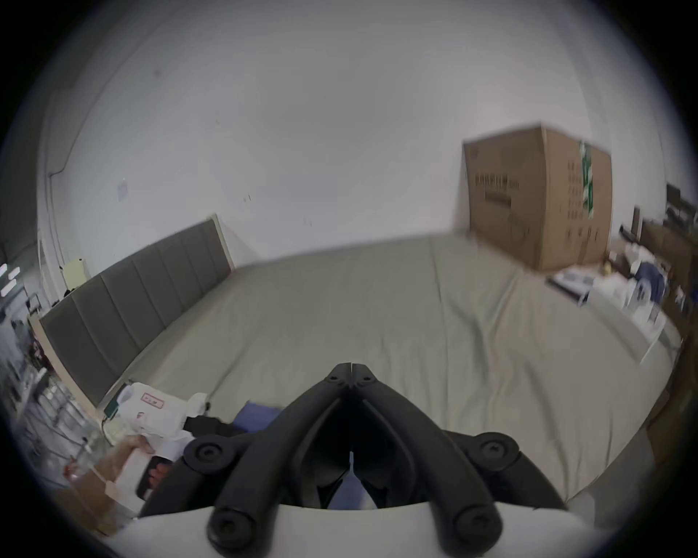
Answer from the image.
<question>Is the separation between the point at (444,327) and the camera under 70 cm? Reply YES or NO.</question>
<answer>YES</answer>
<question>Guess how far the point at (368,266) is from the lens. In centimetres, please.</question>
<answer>about 82.9 cm</answer>
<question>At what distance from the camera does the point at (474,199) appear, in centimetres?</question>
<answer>about 91.8 cm</answer>
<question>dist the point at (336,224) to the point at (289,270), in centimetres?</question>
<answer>about 36.7 cm</answer>
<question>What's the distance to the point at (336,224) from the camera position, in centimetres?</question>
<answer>about 111.6 cm</answer>
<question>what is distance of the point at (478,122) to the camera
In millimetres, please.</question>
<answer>about 776 mm</answer>
